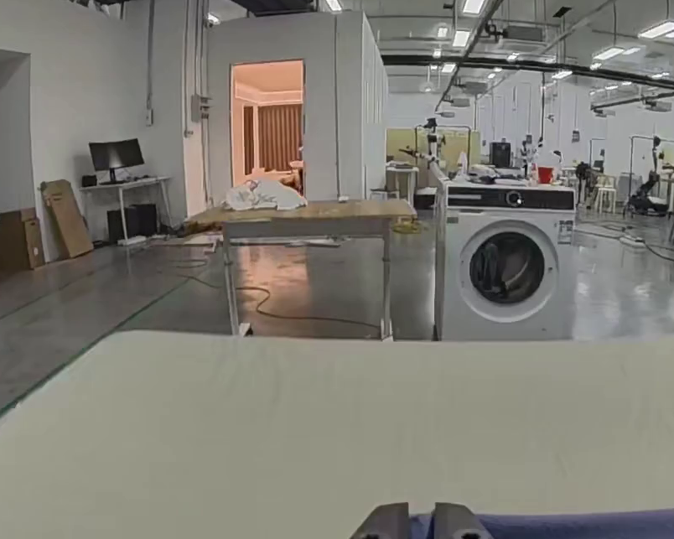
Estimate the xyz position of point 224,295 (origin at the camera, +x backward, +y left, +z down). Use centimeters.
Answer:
(-340.2, 82.0, 17.9)

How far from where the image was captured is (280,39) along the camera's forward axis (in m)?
6.499

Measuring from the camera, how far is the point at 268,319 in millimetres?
2882

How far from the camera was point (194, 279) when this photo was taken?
3.913 meters

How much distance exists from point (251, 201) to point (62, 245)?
3.855m

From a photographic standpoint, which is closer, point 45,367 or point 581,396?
point 581,396

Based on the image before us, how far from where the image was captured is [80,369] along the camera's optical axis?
0.921 m

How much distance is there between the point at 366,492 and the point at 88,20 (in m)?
6.530

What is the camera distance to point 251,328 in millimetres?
2725

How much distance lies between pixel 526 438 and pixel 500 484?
4.80 inches

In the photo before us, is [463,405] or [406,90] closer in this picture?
[463,405]

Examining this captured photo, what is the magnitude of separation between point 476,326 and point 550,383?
4.282ft

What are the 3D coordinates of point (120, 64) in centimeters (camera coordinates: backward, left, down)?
(-581.8, 304.4, -280.2)

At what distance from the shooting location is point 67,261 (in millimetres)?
4843

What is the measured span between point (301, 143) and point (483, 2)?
3878mm

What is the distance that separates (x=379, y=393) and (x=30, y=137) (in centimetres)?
529.6

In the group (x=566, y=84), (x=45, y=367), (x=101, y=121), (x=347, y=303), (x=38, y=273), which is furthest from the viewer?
(x=566, y=84)

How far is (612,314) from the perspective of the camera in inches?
106.62

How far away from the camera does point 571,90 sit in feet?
23.374

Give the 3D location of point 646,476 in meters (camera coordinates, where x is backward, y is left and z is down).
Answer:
(-0.509, -0.414, 0.282)

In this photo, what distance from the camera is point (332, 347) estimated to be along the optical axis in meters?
1.023

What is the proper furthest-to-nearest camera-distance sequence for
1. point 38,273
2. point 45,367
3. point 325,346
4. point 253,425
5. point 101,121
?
point 101,121, point 38,273, point 45,367, point 325,346, point 253,425
